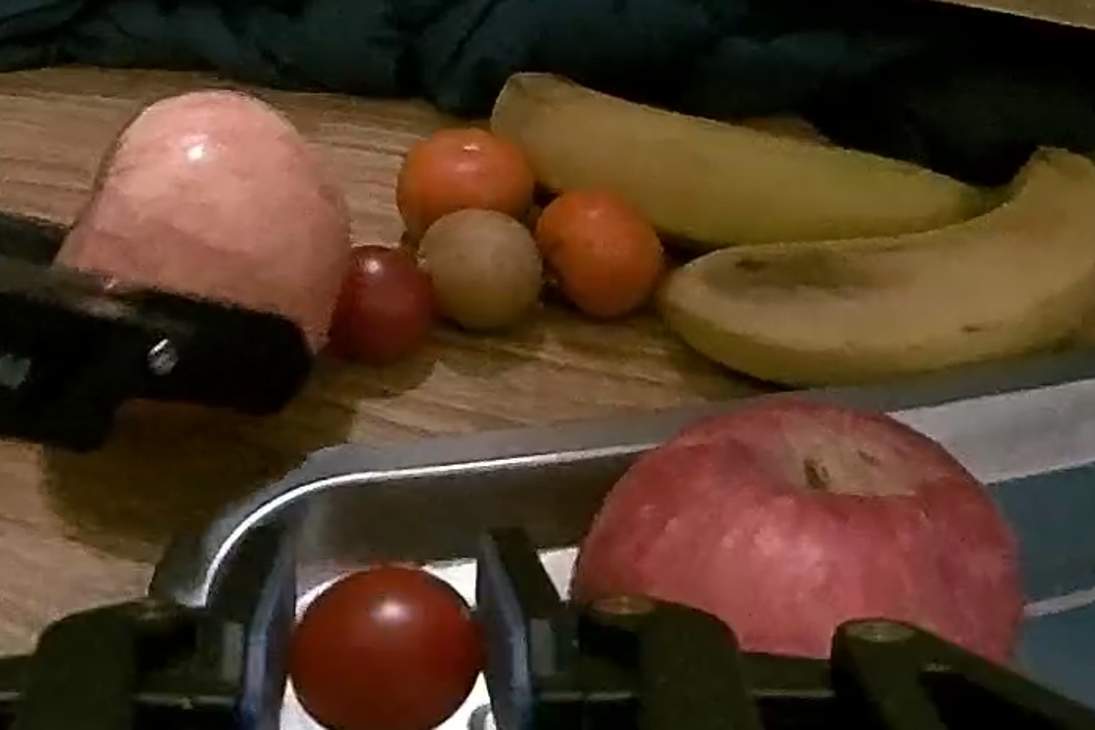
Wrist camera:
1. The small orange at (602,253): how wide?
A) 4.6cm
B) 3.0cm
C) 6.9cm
B
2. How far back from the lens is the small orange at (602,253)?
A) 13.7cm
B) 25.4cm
B
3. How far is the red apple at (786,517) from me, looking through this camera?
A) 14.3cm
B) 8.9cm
A
